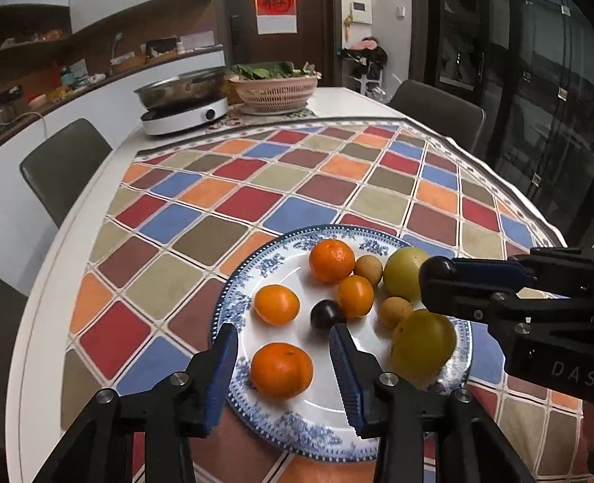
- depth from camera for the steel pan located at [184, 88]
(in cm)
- 49.9 cm.
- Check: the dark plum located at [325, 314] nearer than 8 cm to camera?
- No.
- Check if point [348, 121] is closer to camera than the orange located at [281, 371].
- No.
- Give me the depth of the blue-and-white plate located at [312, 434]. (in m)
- 0.131 m.
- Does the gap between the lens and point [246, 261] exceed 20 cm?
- Yes.
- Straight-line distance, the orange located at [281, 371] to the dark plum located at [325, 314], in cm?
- 5.5 cm.
